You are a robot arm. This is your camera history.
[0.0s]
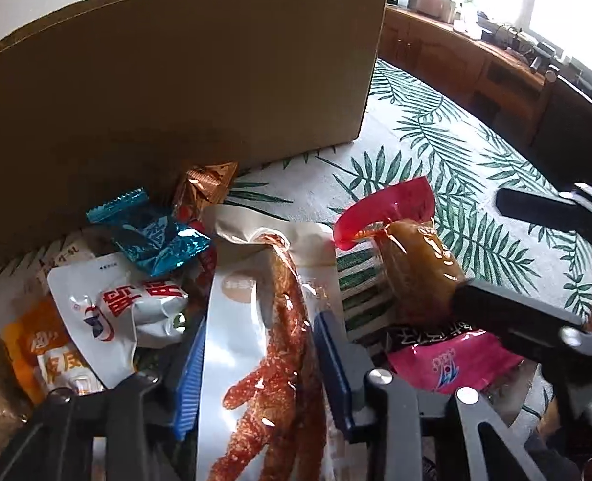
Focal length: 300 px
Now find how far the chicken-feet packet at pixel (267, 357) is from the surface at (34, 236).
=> Approximately 15.9 cm
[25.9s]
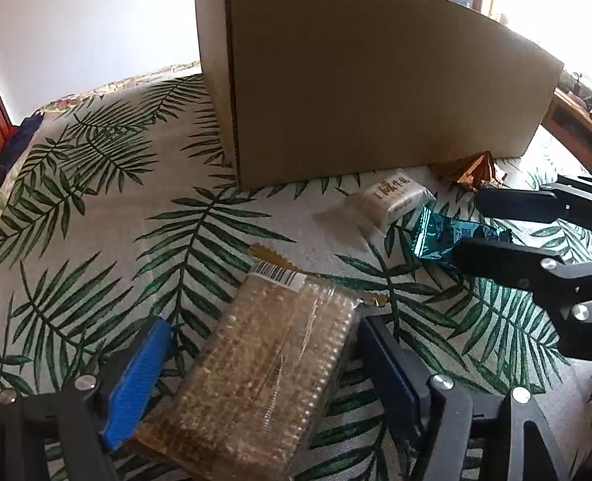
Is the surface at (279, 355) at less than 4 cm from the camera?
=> No
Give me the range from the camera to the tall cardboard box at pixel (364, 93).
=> Approximately 14.1 cm
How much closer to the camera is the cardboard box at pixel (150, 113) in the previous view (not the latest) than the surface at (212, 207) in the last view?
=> 3.6 cm
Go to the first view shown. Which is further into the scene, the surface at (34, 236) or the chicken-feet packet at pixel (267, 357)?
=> The surface at (34, 236)
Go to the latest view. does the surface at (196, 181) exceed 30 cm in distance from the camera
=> No
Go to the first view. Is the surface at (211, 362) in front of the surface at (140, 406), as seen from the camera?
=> No
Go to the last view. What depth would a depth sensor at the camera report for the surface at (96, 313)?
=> Approximately 11.5 cm
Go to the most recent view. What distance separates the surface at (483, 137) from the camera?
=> Approximately 20.2 cm
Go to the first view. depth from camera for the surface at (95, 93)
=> Approximately 10.0 cm
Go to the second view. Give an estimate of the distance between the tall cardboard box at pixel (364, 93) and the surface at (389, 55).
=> Approximately 2.5 cm
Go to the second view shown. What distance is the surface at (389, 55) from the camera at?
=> Approximately 12.5 cm
